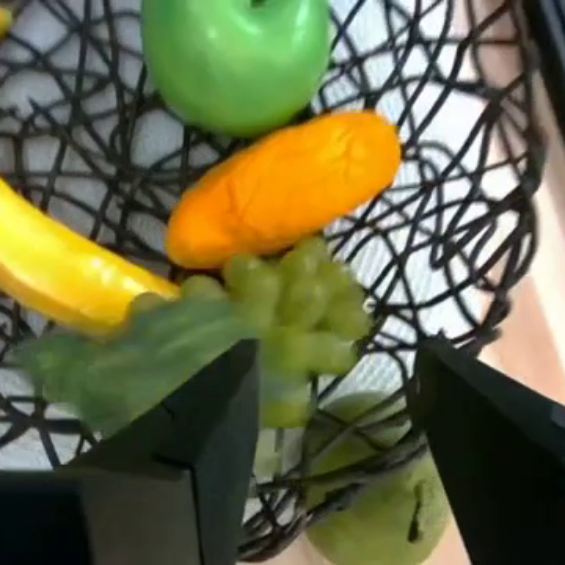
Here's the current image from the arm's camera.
**Question:** Which side of the photo is the leaf not on, right or left?
**Answer:** Right

**Question:** Which direction, left or right as seen in the image, should the leaf be nudged to get it farther from the carrot?
**Answer:** Left

**Question:** Plotting raw top-origin pixel (x, y) centers on a standard y-up chart, which point sits nearer the chart's top, the green apple or the carrot?
**Answer:** The carrot

